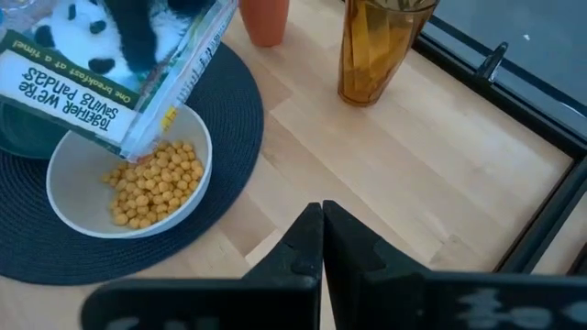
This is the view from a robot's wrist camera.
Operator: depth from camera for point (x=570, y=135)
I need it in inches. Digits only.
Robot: 14.5
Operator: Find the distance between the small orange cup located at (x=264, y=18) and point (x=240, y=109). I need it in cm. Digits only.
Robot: 12.6
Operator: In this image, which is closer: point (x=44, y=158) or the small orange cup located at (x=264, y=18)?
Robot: point (x=44, y=158)
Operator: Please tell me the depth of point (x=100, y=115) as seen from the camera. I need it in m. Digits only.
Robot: 0.245
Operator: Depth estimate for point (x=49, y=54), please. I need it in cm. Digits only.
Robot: 22.9
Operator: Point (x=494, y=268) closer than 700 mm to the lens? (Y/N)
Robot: Y
